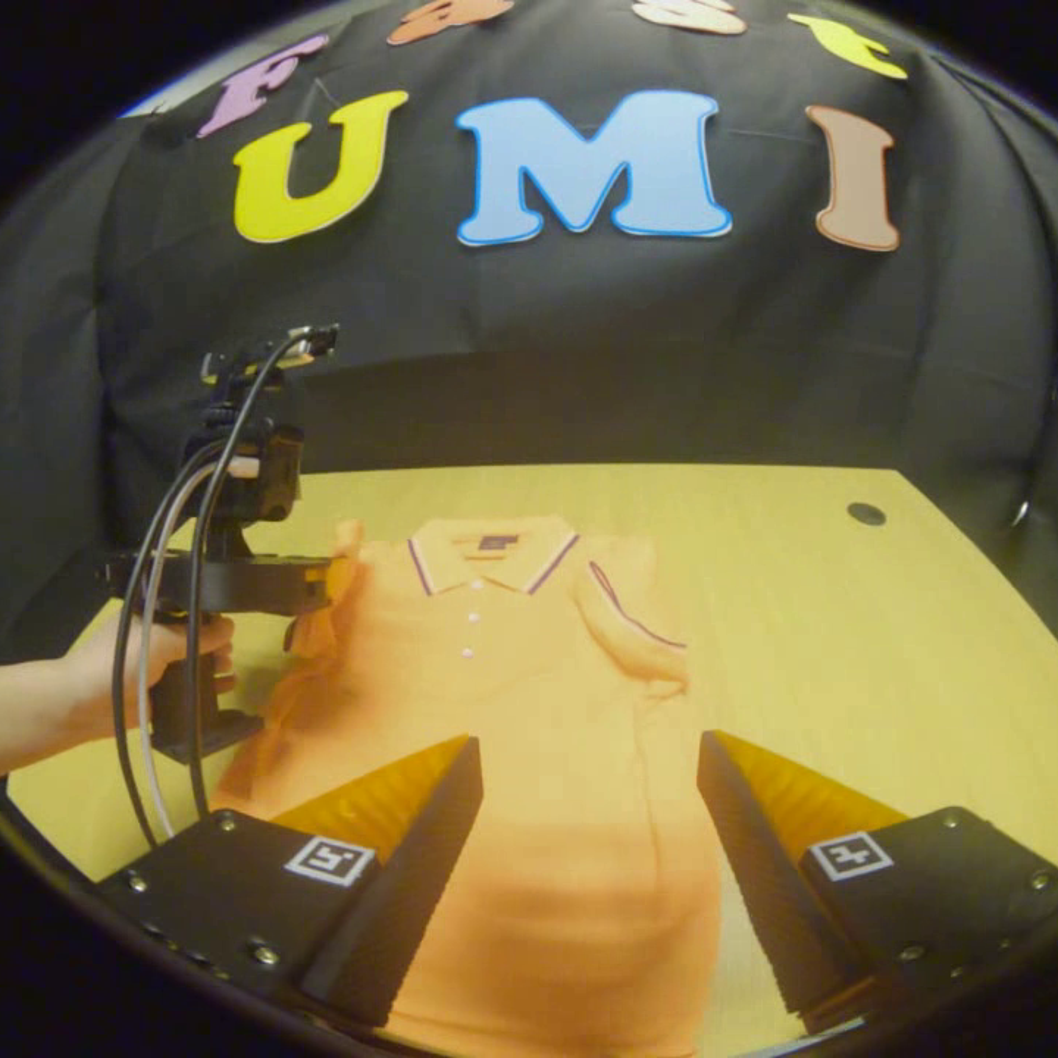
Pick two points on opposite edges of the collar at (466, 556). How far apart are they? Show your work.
Physical size ≈ 14.8 cm
Opposite edges: (414, 558), (563, 554)
Size in the image = √((563 - 414)² + (558 - 554)²) = 149 px
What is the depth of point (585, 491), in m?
0.573
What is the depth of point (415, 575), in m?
0.416
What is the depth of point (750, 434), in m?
0.632
